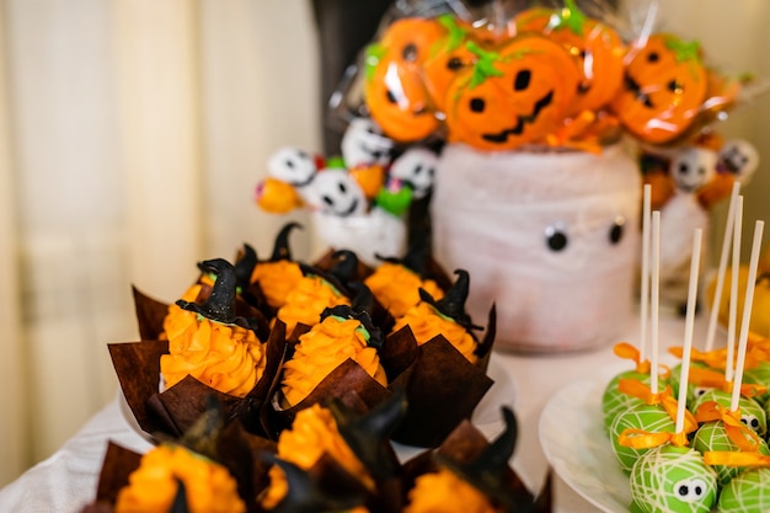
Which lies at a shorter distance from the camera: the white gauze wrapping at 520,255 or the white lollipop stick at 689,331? the white lollipop stick
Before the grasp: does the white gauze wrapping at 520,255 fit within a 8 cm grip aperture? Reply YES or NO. NO
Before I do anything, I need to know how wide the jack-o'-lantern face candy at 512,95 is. 9.1 cm
